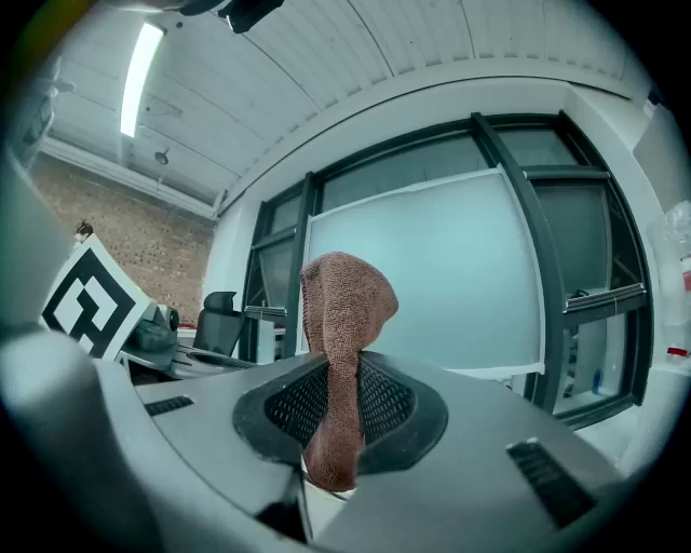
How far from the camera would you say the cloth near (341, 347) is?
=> Its depth is about 0.093m.
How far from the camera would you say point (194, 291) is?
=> Its depth is about 2.039m.
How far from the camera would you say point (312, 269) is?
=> Its depth is about 0.124m.
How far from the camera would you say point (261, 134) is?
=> Its depth is about 1.337m.
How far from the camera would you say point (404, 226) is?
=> Its depth is about 1.047m.
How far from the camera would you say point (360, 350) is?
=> Its depth is about 0.095m.
